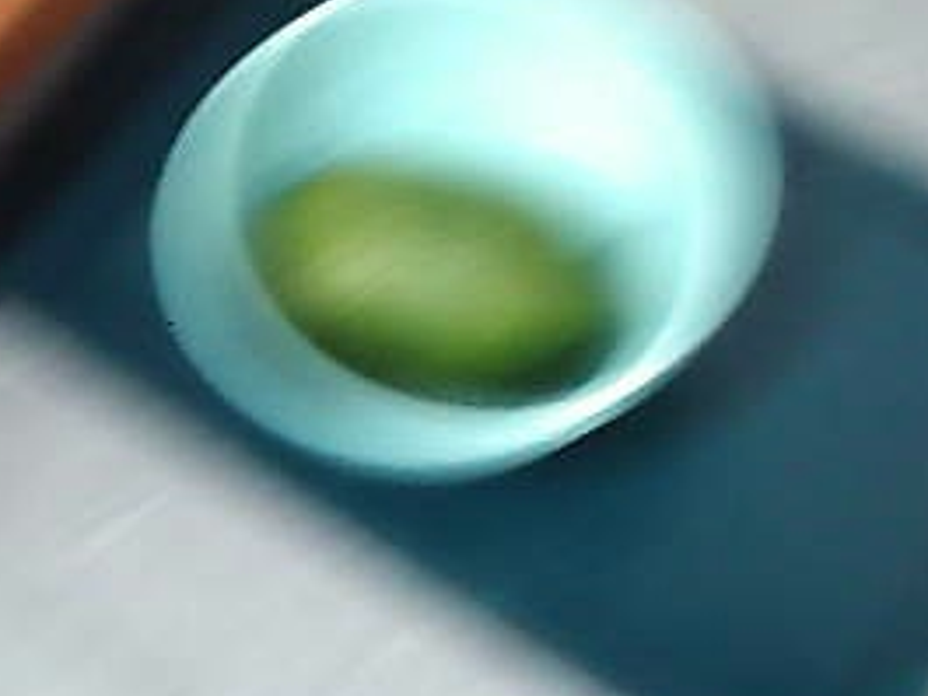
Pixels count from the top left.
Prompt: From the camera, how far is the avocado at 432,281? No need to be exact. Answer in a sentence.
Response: The avocado at 432,281 appears at a camera distance of 35 cm.

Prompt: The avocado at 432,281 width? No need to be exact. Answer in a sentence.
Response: The span of the avocado at 432,281 from edge to edge is 5 cm.

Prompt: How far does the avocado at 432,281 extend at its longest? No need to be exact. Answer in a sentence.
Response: The physical length of the avocado at 432,281 comes to roughly 8 cm.

